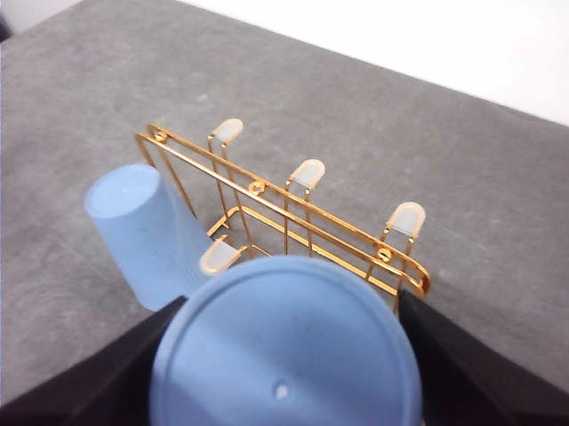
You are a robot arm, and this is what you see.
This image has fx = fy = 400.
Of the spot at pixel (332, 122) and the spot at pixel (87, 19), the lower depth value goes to the spot at pixel (332, 122).
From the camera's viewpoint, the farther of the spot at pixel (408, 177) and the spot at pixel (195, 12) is the spot at pixel (195, 12).
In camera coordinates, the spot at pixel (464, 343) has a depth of 0.092 m.
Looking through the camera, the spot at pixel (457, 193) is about 0.453 m away.
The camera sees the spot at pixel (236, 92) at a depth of 0.593 m.
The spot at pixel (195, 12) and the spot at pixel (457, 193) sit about 0.582 m from each other.
